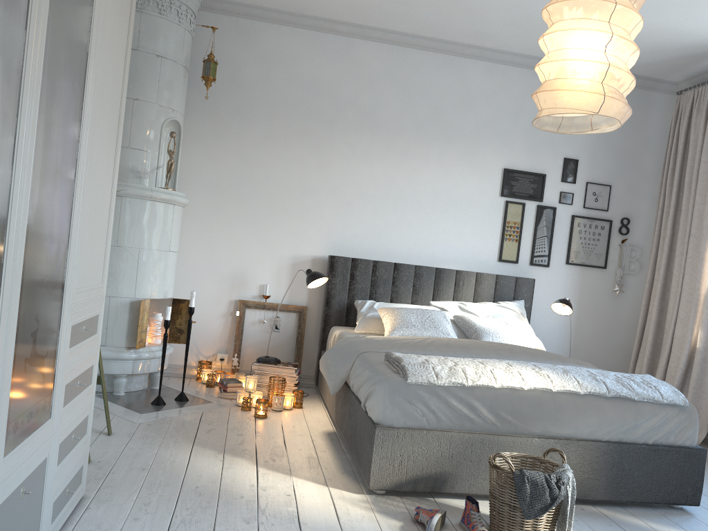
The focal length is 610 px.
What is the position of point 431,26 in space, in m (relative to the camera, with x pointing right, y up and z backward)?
(0.58, 1.86, -4.55)

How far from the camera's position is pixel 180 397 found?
3.94 metres

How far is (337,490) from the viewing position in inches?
107

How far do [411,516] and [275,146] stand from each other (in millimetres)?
3061

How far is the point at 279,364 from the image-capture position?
14.4 ft

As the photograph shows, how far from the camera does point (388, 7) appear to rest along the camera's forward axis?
4.31m

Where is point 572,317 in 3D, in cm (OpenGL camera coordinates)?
(185, -34, -519)

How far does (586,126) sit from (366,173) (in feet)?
8.82

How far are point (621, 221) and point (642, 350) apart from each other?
1098 mm

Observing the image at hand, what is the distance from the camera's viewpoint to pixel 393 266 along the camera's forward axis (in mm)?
4740

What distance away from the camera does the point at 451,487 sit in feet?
8.99

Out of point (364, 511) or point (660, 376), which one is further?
point (660, 376)

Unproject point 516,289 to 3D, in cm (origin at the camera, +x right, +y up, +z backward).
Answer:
(131, -10, -492)

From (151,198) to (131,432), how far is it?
4.83ft

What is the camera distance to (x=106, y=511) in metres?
2.26

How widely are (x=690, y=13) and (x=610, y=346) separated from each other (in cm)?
265

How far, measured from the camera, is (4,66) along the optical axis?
2.28 meters

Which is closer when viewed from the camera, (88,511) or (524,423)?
(88,511)

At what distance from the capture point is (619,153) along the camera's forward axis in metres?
5.19

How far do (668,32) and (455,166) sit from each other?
172 centimetres

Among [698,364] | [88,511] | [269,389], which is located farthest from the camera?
[698,364]

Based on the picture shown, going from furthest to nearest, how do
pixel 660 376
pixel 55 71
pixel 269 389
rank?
1. pixel 660 376
2. pixel 269 389
3. pixel 55 71

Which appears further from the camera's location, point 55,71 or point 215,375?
point 215,375
